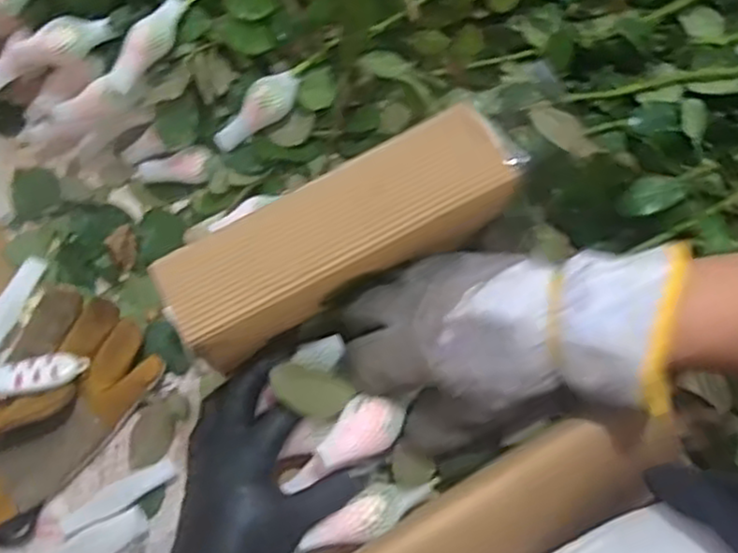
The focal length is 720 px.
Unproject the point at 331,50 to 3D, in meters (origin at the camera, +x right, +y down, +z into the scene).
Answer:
(-0.032, -0.191, 0.602)

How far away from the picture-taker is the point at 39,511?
0.536 m

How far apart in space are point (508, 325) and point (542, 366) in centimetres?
2.6

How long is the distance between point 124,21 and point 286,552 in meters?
0.430

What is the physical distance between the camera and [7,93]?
0.642 meters

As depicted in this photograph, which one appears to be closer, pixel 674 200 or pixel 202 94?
pixel 674 200

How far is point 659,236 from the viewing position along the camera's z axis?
1.604 ft

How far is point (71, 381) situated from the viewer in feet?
1.788

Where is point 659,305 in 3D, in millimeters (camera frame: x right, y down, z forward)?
(136, 13, 343)

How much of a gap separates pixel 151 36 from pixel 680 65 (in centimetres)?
45.4

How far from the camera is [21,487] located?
1.727ft

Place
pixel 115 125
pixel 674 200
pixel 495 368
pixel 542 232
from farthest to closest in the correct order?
pixel 115 125
pixel 542 232
pixel 674 200
pixel 495 368

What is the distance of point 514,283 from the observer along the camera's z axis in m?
0.394

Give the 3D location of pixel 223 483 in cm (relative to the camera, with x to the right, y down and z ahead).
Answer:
(-8.3, 11.7, 40.8)

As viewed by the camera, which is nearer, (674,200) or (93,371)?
(674,200)

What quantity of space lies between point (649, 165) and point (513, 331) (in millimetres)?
290

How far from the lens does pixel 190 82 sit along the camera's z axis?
568 mm

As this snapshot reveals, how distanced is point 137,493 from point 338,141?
1.053ft

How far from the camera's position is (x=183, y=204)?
0.623 meters

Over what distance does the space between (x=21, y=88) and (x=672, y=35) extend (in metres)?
0.596

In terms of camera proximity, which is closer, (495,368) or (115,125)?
(495,368)

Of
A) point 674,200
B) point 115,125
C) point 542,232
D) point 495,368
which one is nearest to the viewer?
point 495,368

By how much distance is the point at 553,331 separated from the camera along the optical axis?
0.368 meters
